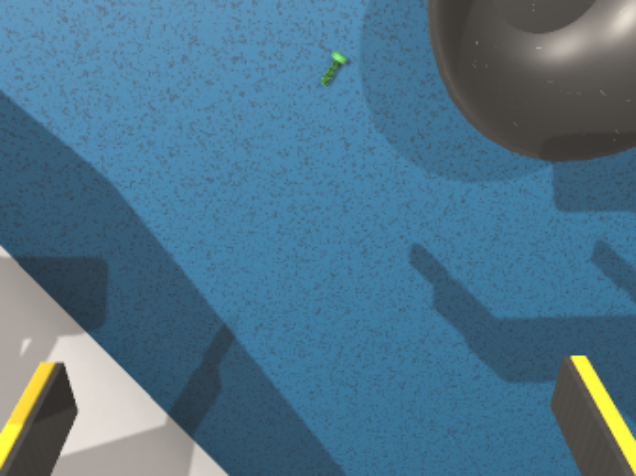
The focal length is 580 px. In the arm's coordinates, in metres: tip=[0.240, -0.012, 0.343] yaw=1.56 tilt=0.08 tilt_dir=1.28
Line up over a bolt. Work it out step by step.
Bolt: pixel (333, 66)
Where the gripper would land: (276, 55)
Gap right in the picture ≈ 0.033 m
Gap up in the picture ≈ -0.007 m
Picture right, in the arm's axes = (cos(yaw), sin(yaw)) = (cos(1.56), sin(1.56)) = (0.011, 1.000)
Picture up, in the arm's axes = (-sin(yaw), cos(yaw)) = (-1.000, 0.011)
Move = gap right · picture right + gap up · picture up = 0.033 · (0.011, 1.000) + (-0.007) · (-1.000, 0.011) = (0.007, 0.033) m
Target = tip + move = (0.240, -0.012) + (0.007, 0.033) = (0.247, 0.021) m
Length of the move = √(0.007² + 0.033²) = 0.034 m
Lined up already (within 0.02 m)? 0.034 ≥ 0.02, so no
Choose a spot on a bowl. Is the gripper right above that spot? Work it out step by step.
Bowl: pixel (604, 2)
Where the gripper would land: (276, 55)
Gap right in the picture ≈ 0.194 m
Gap up in the picture ≈ 0.026 m
Picture right, in the arm's axes = (cos(yaw), sin(yaw)) = (cos(1.56), sin(1.56)) = (0.011, 1.000)
Picture up, in the arm's axes = (-sin(yaw), cos(yaw)) = (-1.000, 0.011)
Move = gap right · picture right + gap up · picture up = 0.194 · (0.011, 1.000) + 0.026 · (-1.000, 0.011) = (-0.024, 0.194) m
Target = tip + move = (0.240, -0.012) + (-0.024, 0.194) = (0.216, 0.182) m
Length of the move = √((-0.024)² + 0.194²) = 0.195 m
Lined up (within 0.02 m)? 0.195 ≥ 0.02, so no
